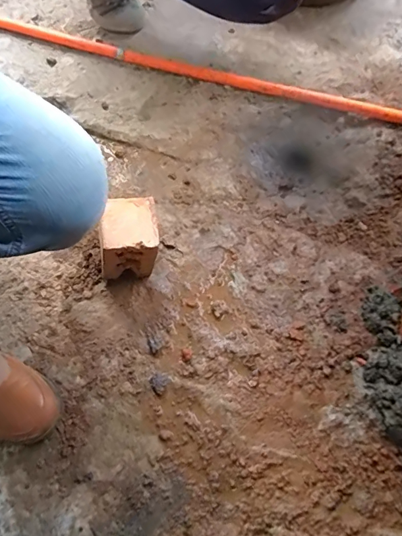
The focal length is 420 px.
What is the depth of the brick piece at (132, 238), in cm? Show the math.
Edge pixels: (138, 197), (138, 277)
True span ~ 10.8 cm
Apparent span = 277 - 197 = 80 px
Distance from the camera = focal length * true span / apparent span = 420 * 10.8 / 80 = 56.7 cm
